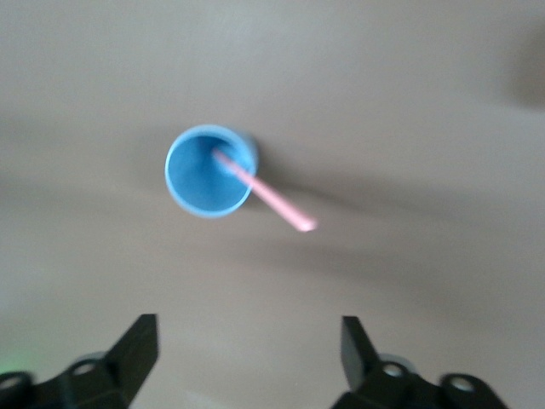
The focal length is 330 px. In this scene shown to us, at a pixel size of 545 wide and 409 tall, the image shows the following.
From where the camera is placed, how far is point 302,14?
1.110 ft

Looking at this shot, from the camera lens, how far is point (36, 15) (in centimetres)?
36.1

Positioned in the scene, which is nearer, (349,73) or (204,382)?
(349,73)

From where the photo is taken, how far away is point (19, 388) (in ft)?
0.319

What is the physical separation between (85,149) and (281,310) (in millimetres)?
327

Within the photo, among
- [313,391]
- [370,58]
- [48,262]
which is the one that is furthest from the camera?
[313,391]

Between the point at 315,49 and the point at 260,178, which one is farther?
the point at 260,178

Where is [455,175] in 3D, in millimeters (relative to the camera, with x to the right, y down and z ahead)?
(208, -35, 378)

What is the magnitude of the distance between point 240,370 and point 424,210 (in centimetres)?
34.9

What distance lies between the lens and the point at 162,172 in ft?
1.331

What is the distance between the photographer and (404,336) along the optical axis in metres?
0.451

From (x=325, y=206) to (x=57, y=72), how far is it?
351 mm

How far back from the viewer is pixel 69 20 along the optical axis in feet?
1.180

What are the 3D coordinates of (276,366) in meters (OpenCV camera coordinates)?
(0.002, 0.238, 0.485)

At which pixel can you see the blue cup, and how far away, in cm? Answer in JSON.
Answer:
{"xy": [209, 170], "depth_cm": 38.2}

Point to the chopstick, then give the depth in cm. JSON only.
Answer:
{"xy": [265, 192], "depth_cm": 27.2}

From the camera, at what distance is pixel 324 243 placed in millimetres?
417

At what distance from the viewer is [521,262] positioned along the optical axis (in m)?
0.404

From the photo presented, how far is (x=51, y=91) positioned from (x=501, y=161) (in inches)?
20.77
